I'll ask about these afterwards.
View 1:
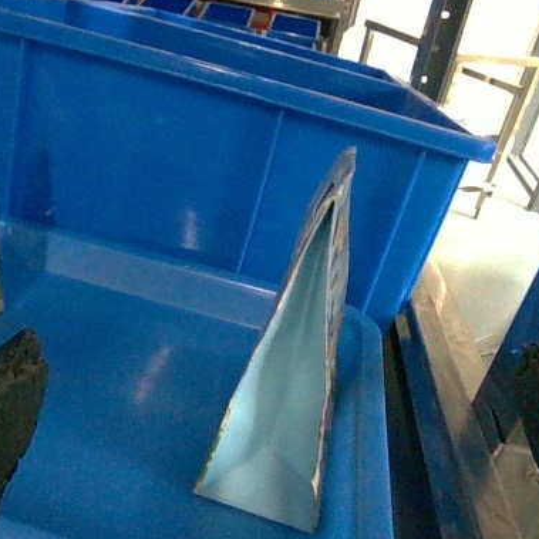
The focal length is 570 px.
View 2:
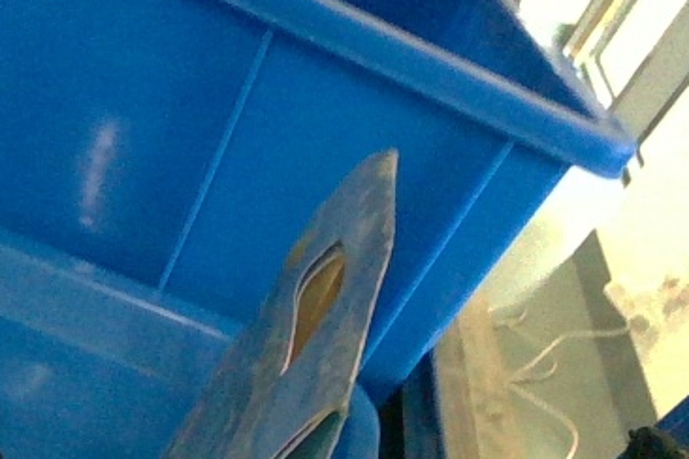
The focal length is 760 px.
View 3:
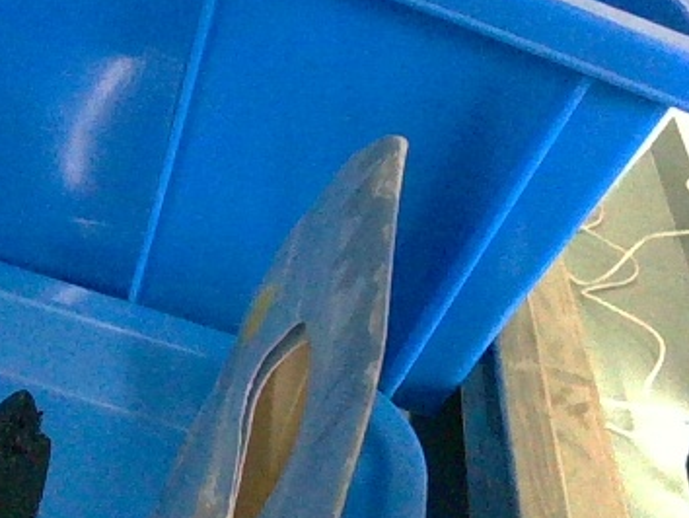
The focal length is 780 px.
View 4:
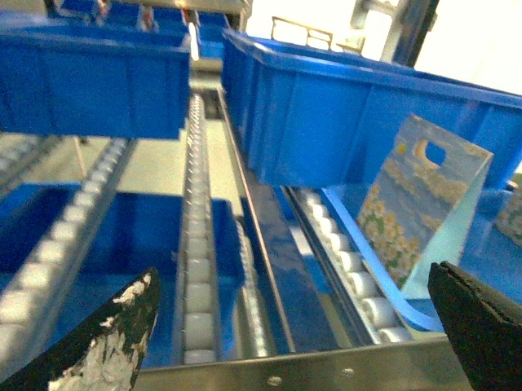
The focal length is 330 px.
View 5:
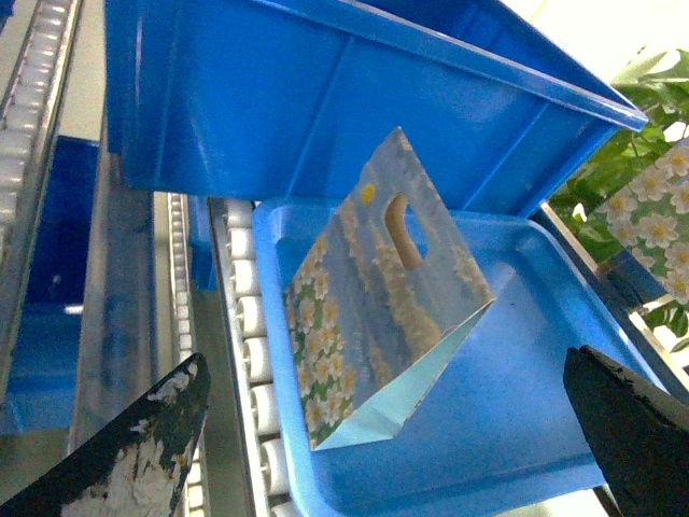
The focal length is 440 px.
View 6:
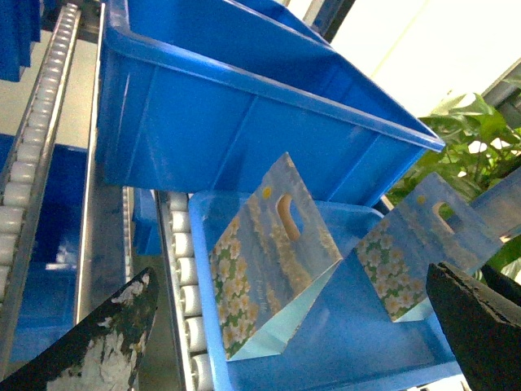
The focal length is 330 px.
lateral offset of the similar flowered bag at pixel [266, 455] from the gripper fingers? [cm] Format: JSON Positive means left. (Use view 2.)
{"left_cm": 0.5}
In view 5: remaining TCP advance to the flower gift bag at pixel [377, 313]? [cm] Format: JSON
{"answer_cm": 10.7}
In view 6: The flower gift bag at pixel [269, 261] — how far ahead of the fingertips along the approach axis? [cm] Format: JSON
{"answer_cm": 13.7}
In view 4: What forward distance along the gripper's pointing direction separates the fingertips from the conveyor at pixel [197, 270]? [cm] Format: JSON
{"answer_cm": 17.5}
